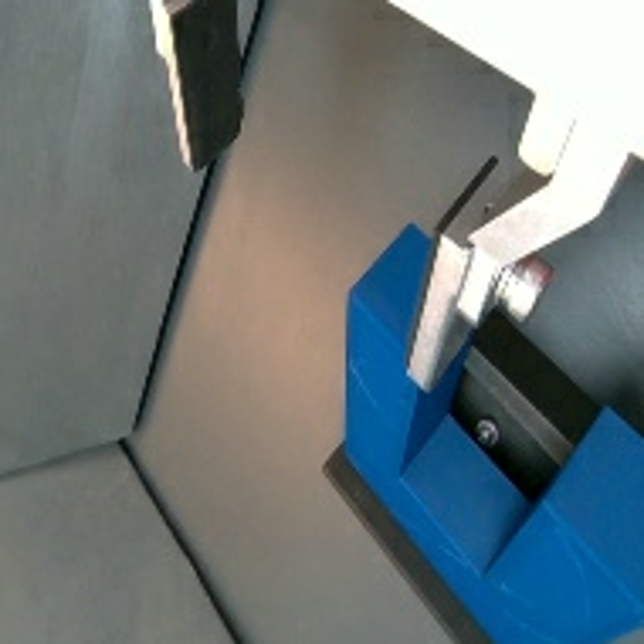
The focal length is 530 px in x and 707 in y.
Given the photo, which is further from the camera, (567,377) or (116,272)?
(116,272)

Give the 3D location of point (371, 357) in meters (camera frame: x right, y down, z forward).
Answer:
(0.016, 0.009, 0.176)

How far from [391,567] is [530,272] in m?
0.195

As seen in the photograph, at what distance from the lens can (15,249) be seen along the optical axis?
0.325m

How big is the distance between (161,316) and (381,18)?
19.7 cm

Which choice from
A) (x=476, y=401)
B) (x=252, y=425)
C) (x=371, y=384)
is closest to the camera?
(x=371, y=384)

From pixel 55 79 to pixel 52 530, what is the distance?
0.243m

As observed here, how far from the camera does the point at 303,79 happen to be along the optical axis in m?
0.281

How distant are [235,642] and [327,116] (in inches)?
10.32

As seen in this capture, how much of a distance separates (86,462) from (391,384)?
31.0 centimetres

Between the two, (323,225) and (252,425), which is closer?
(323,225)

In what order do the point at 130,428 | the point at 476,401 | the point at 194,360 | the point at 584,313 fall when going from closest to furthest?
the point at 584,313
the point at 476,401
the point at 194,360
the point at 130,428

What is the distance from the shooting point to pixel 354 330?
17.6cm

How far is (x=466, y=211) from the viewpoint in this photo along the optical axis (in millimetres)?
112

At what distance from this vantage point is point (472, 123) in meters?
0.235

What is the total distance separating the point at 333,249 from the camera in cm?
28.0

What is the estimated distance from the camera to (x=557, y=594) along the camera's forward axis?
15.5 centimetres

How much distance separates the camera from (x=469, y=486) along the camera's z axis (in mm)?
206

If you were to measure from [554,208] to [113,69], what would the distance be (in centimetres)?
26.7

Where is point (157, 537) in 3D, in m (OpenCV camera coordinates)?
(-0.119, 0.117, 0.370)

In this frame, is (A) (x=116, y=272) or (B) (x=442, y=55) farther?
(A) (x=116, y=272)

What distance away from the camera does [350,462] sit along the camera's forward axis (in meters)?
0.248

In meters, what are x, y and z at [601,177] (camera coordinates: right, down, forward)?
(0.043, -0.016, 0.084)
